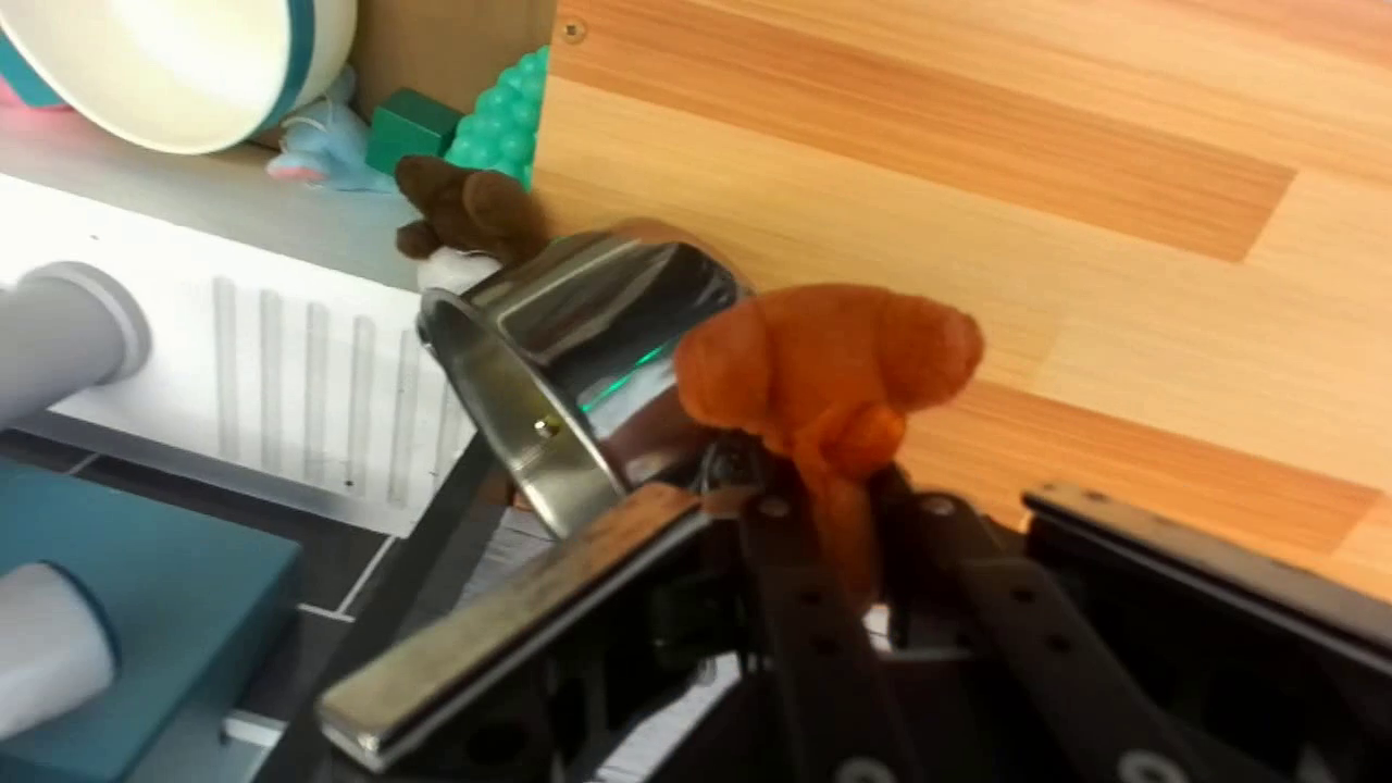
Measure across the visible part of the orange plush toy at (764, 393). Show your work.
Real size ≈ 4.4 cm
Edges: (675, 354), (896, 451)
Size in the image = √((896 − 675)² + (451 − 354)²) = 241 px
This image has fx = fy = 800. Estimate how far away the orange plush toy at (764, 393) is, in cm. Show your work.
Depth = focal length × real size ÷ size in the image = 800 × 4.4 ÷ 241 = 14.6 cm
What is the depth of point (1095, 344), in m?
0.286
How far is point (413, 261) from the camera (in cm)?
30.4
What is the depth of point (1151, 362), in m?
0.285
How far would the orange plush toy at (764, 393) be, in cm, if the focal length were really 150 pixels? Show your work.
Depth = focal length × real size ÷ size in the image = 150 × 4.4 ÷ 241 = 2.7 cm
